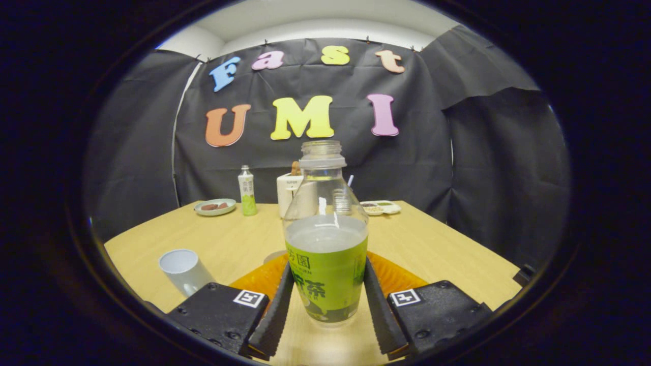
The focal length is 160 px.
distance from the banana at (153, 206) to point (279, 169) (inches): Not in view
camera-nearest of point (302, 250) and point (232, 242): point (302, 250)
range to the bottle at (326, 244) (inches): 3.7
